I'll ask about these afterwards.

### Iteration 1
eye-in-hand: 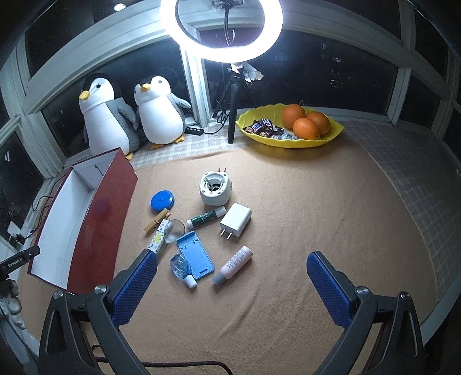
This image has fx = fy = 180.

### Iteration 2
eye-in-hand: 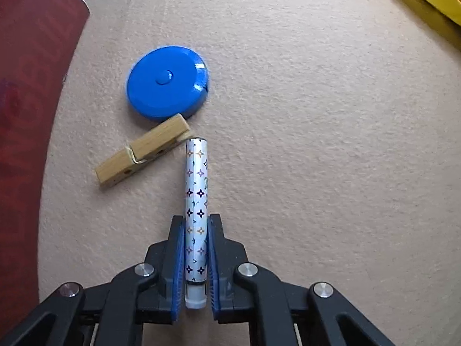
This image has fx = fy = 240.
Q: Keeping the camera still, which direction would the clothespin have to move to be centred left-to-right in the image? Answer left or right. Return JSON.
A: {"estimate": "right"}
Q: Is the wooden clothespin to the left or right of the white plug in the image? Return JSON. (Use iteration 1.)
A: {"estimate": "left"}
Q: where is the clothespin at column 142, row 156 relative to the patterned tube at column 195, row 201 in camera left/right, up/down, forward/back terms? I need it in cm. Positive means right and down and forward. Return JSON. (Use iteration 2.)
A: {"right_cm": -2.9, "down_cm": -2.1, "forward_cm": 1.6}
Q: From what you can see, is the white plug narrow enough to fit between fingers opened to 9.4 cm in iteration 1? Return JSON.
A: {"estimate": true}
